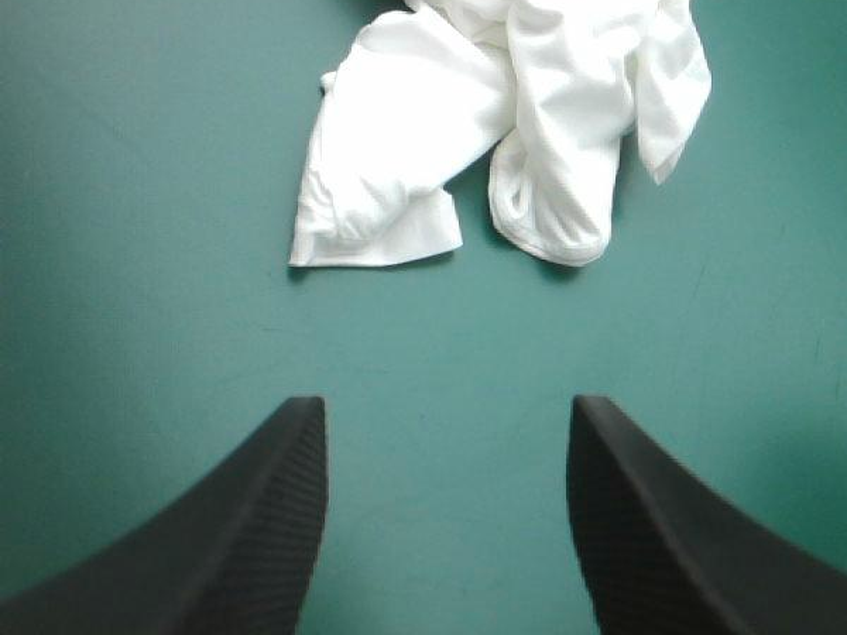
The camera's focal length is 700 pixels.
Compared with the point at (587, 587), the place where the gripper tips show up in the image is higher.
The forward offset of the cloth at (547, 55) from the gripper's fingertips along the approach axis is 21.5 cm.
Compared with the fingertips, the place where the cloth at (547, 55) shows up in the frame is higher.
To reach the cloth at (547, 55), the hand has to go right.
